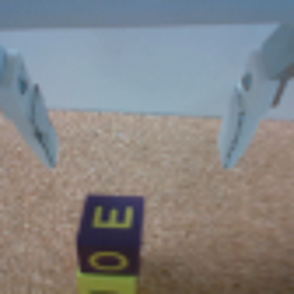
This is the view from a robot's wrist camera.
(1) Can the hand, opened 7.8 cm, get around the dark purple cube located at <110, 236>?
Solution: Yes.
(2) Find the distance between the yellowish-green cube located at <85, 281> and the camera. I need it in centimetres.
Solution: That's 22.3 cm.
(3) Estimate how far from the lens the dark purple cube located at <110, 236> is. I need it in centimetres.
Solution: It's 19.9 cm away.
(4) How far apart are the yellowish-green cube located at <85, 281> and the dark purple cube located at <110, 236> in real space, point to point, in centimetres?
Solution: It comes to 4.4 cm.
